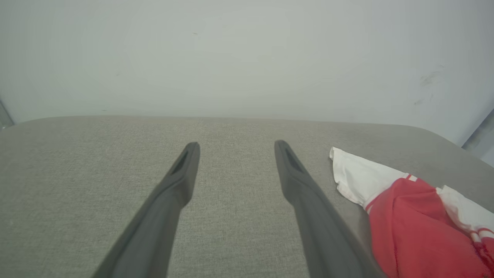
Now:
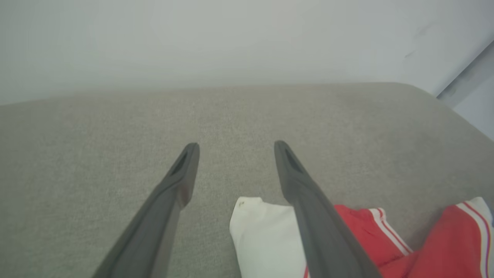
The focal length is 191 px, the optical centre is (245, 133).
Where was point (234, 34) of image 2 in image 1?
[248, 78]
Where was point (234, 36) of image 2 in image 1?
[248, 80]
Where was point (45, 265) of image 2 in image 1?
[55, 222]
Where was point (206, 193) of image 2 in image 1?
[201, 187]
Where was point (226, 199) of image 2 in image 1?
[217, 194]
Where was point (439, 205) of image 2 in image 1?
hidden
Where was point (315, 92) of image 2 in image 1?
[316, 125]
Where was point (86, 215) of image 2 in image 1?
[99, 190]
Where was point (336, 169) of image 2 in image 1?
[328, 184]
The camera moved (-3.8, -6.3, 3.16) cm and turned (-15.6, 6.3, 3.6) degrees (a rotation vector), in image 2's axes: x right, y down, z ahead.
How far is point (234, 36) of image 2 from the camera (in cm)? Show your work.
In image 1: (248, 80)
Lens distortion: small
Corrected for the turn = (248, 80) rotated by (15.6, -6.3, -3.6) degrees = (220, 18)
Disparity in y = 18 - 36 = -18 px
Pixels from centre = 18 - 133 = -115 px
Depth = (focal length * move down - pixels from centre * move ahead) / disparity = (191 * (-6.3) - (-115) * 3.16) / (-18) = (-1203.3 - (-363.4)) / (-18) = -839.9 / (-18) = 46.7 cm
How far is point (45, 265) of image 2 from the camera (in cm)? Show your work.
In image 1: (55, 222)
Lens distortion: too large to triangulate
Estimated depth ~ 15.7 cm
